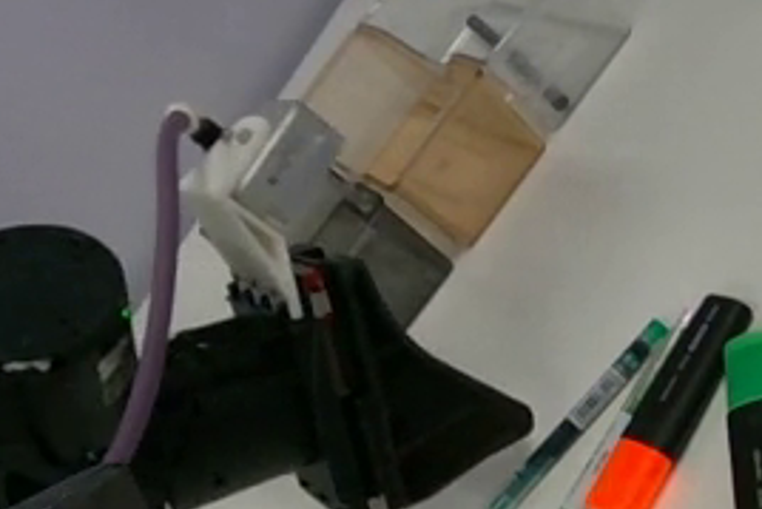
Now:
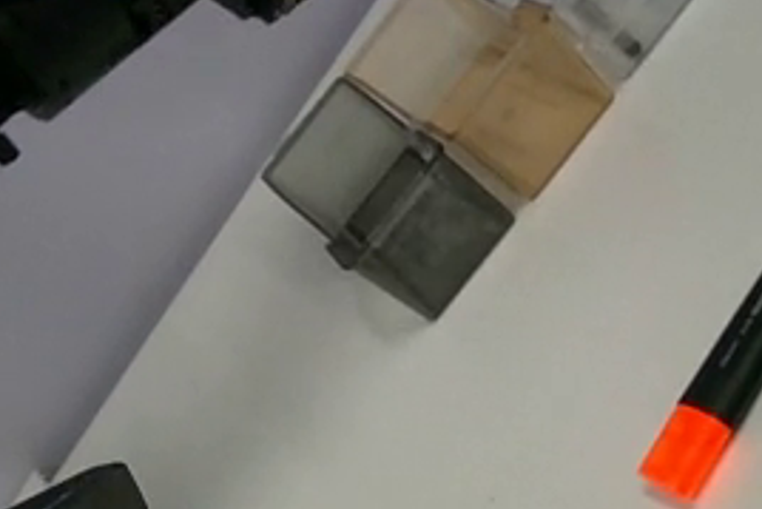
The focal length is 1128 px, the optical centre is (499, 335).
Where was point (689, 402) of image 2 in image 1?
[631, 435]
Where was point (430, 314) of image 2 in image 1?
hidden
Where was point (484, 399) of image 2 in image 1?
hidden
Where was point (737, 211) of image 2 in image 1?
[669, 253]
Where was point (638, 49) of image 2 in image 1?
[566, 102]
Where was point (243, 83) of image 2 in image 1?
hidden
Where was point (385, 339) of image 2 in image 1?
hidden
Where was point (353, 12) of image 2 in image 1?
[283, 68]
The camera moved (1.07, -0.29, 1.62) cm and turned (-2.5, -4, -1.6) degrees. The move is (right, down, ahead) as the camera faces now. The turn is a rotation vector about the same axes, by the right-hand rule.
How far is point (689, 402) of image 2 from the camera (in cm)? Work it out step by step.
Same point in image 1: (631, 435)
Lens distortion: small
Corrected for the turn = (631, 435) rotated by (2.5, 4, 1.6) degrees = (709, 391)
Shift in x = 709 - 689 = 20 px
Pixels from centre = 709 - 499 = 210 px
Depth = (focal length · move right - pixels from centre · move ahead) / shift = (1128 · 1.07 - 210 · 1.62) / 20 = (1206.96 - 340.2) / 20 = 866.76 / 20 = 43.3 cm
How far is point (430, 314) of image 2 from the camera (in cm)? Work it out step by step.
Same point in image 1: hidden, so can't triangulate
Estimated depth ≈ 60.3 cm
